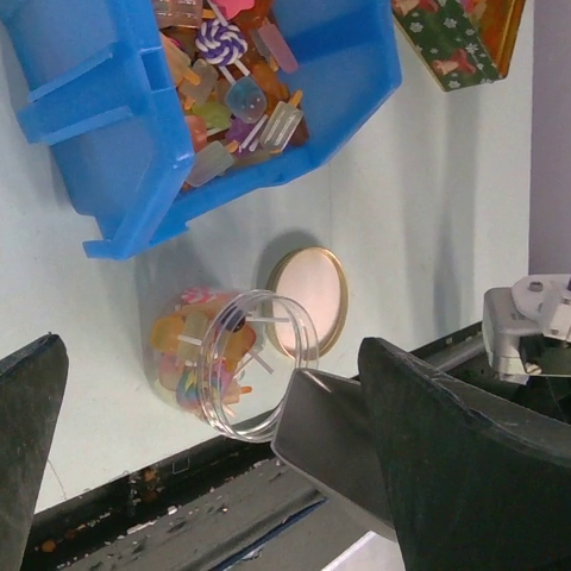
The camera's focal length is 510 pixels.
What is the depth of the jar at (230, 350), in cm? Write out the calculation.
Real size ≈ 7.8 cm
Opposite edges: (194, 415), (265, 290)
Size in the image = sqrt((265 - 194)^2 + (415 - 290)^2) = 144 px
Depth = focal length * real size / size in the image = 510 * 7.8 / 144 = 27.6 cm
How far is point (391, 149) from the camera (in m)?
0.455
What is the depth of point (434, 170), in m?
0.505
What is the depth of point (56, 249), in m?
0.262
